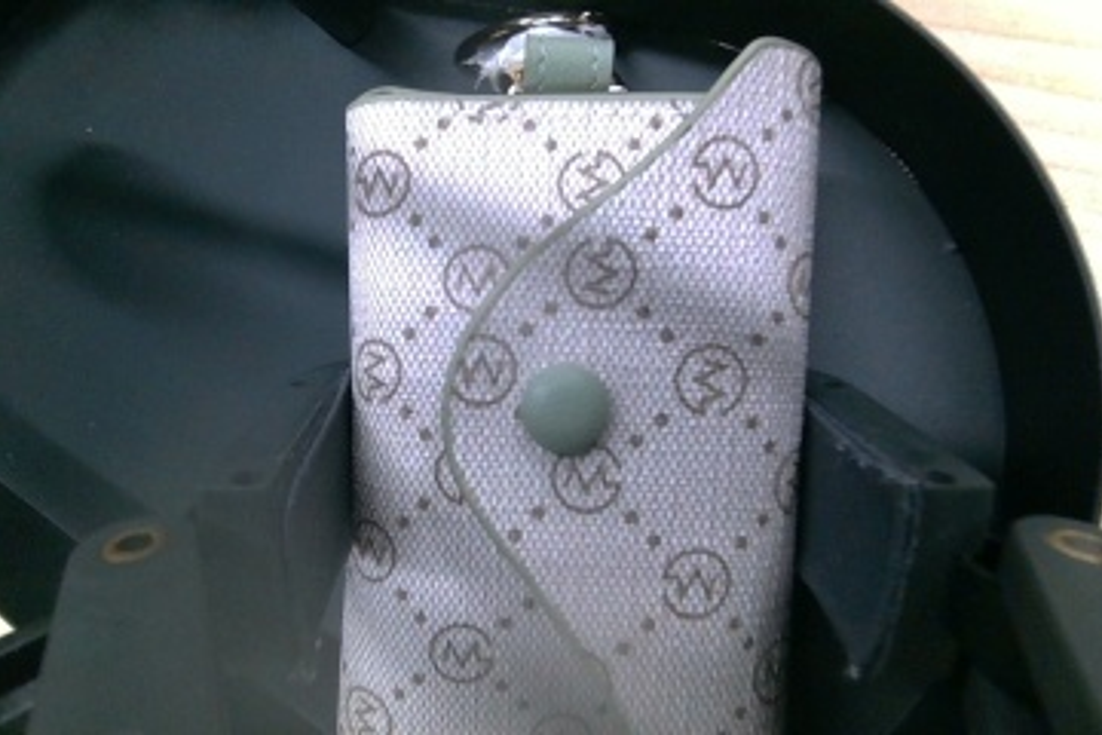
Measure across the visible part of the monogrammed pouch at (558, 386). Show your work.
Physical size ≈ 5.5 cm
Endpoints: (352, 383), (801, 391)
Apparent size = sqrt((801 - 352)^2 + (391 - 383)^2) = 449 px
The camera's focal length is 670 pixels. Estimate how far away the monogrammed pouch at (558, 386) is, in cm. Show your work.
Depth = focal length * physical size / apparent size = 670 * 5.5 / 449 = 8.2 cm
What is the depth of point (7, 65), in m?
0.20
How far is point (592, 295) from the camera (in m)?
0.08
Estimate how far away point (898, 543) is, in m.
0.07
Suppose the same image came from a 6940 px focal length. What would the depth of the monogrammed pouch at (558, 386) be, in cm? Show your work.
Depth = focal length * physical size / apparent size = 6940 * 5.5 / 449 = 85.0 cm
